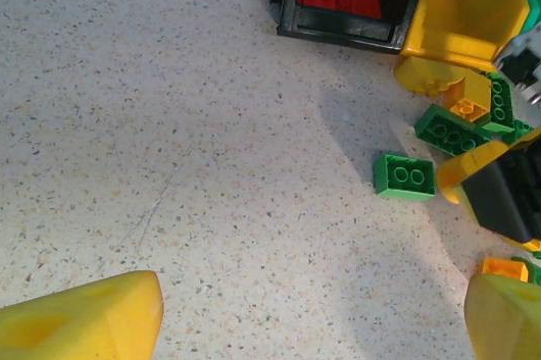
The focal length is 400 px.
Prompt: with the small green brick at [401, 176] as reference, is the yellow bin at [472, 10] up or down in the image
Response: Up

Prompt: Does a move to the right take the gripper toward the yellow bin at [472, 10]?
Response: Yep

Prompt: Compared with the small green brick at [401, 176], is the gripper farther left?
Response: Yep

